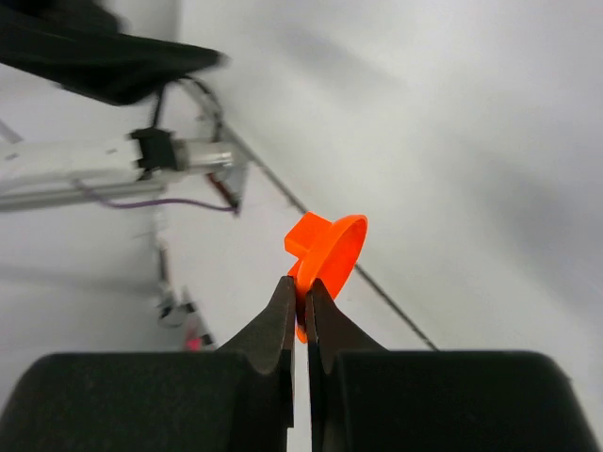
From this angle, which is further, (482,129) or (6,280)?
(6,280)

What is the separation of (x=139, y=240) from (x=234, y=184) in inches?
26.94

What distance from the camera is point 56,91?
0.794 metres

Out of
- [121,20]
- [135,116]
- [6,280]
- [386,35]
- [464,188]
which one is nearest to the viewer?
[121,20]

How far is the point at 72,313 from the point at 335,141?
3.874 feet

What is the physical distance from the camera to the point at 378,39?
0.387m

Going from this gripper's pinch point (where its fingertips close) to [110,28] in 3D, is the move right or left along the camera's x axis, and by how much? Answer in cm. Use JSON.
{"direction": "left", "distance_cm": 12.6}

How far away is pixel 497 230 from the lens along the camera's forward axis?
0.328 metres

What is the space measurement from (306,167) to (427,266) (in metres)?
0.220

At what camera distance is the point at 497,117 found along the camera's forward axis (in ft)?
1.017

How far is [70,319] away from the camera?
123.2 centimetres

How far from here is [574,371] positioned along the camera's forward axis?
0.985 feet

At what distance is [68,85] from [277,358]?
0.217 m

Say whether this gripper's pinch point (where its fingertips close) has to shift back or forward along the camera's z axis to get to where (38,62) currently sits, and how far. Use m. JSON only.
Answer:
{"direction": "forward", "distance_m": 0.034}

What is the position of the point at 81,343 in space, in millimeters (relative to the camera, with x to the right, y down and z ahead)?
(-820, 407, 1326)

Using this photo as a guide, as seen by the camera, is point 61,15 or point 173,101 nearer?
point 61,15

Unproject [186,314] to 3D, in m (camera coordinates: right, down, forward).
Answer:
(-0.337, 0.230, 1.019)

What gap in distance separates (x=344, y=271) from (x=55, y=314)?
1336mm

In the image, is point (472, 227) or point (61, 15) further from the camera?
point (472, 227)

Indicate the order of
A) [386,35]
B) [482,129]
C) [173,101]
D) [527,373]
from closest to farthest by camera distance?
[527,373]
[482,129]
[386,35]
[173,101]

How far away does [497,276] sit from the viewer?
1.103ft

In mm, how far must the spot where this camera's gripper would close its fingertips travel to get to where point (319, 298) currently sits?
35

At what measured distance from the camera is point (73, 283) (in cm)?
115.7

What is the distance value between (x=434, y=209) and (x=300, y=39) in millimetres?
288

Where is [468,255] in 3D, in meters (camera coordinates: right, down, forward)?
(0.154, 0.024, 0.354)

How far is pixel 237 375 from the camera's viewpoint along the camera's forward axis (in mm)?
34

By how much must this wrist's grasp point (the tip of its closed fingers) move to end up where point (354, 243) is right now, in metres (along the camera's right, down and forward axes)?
(0.023, -0.016, 0.012)
